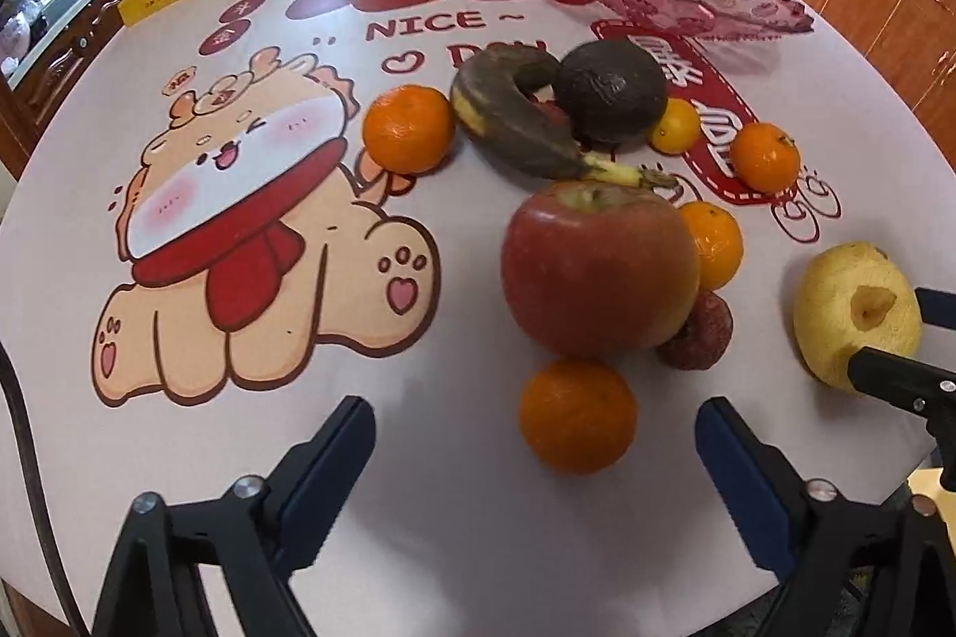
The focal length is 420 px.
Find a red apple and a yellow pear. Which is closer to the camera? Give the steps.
Red apple: pixel (598, 260), depth ~ 11.2 cm
Yellow pear: pixel (854, 300), depth ~ 14.0 cm
Compare the depths: 11.2 < 14.0
Closer to the camera: red apple
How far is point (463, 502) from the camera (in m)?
0.135
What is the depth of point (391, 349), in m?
0.157
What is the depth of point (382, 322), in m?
0.162
